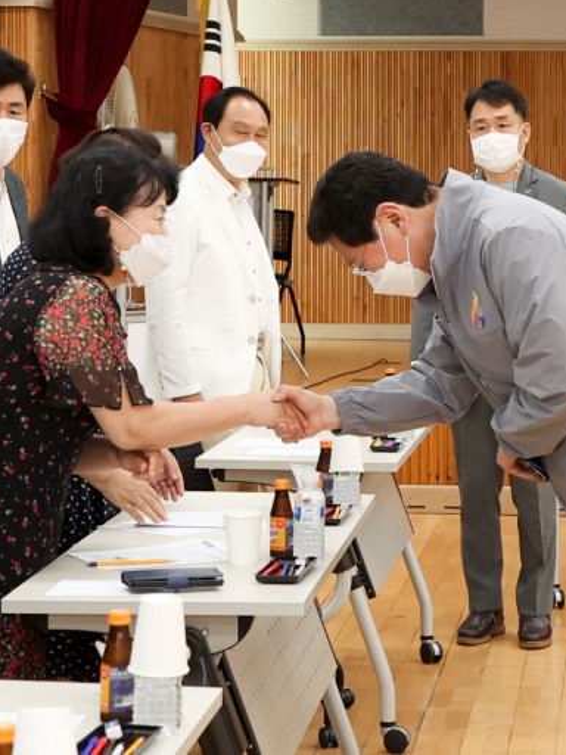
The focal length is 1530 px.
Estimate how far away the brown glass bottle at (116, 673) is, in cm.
192.4
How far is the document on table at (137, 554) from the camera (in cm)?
295.5
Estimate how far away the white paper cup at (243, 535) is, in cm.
287.5
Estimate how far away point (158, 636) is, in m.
1.924
